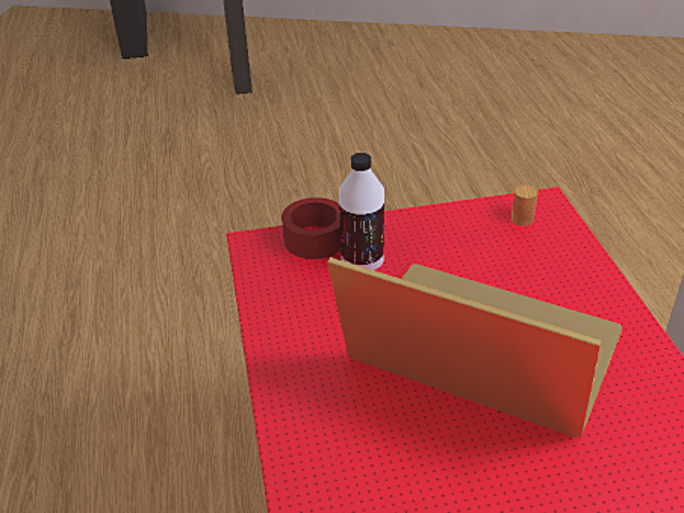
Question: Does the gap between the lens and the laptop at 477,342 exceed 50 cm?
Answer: Yep

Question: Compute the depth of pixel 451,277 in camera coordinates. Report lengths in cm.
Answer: 124 cm

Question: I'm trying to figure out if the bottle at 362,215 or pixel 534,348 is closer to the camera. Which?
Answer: Pixel 534,348

